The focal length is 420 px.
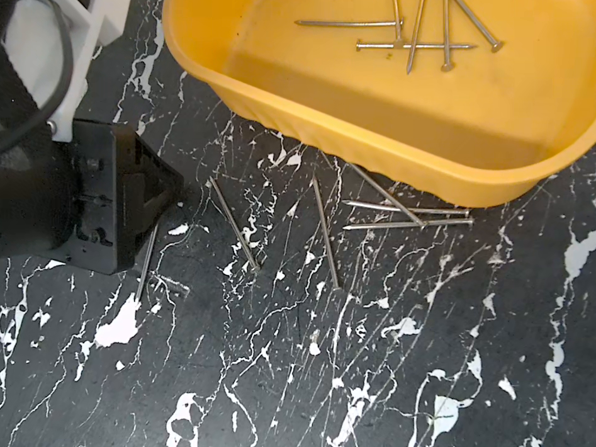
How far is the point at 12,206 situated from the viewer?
7.36 inches

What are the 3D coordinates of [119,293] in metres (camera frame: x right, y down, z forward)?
(-0.127, 0.047, 0.296)

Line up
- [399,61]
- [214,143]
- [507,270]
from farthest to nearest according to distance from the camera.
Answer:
1. [214,143]
2. [399,61]
3. [507,270]

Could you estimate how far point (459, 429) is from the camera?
0.218 metres

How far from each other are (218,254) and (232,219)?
0.079ft

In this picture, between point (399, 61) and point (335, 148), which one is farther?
point (399, 61)

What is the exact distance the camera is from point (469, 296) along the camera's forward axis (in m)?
0.238

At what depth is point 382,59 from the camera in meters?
0.293

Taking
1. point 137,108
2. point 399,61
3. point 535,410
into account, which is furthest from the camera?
point 137,108

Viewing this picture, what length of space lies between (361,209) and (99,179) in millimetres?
150

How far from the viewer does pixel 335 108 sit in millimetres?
289

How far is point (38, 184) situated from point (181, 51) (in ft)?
0.348

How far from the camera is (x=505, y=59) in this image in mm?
270

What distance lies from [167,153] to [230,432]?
0.623 feet

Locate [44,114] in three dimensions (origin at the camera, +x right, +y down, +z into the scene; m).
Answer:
(-0.089, -0.035, 0.153)

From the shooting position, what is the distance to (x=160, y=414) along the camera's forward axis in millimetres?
262

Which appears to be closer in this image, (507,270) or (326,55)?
(507,270)

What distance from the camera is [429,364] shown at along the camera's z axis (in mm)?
232

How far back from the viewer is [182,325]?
0.277 metres

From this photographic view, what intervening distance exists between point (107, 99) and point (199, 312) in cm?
18.5

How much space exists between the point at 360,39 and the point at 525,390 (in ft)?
0.741

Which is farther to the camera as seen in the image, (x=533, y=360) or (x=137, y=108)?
(x=137, y=108)

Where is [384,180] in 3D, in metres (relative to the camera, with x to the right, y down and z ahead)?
(0.054, -0.024, 0.271)
